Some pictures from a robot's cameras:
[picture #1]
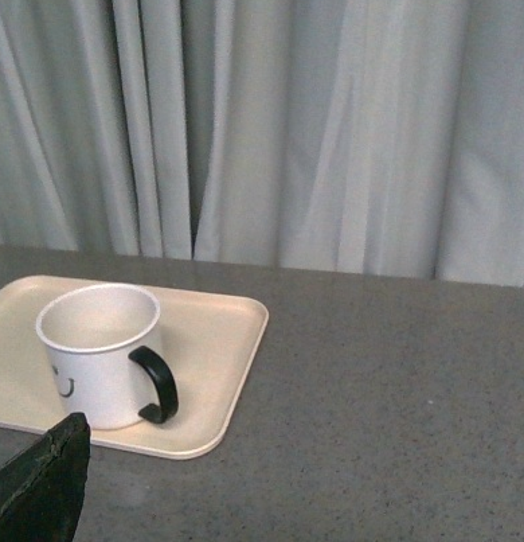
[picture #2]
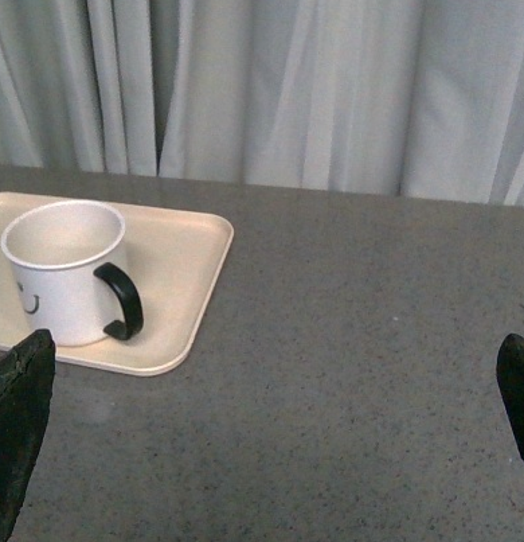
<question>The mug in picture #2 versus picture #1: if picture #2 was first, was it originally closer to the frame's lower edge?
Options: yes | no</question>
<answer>no</answer>
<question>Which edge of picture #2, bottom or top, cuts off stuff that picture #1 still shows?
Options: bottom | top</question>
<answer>top</answer>
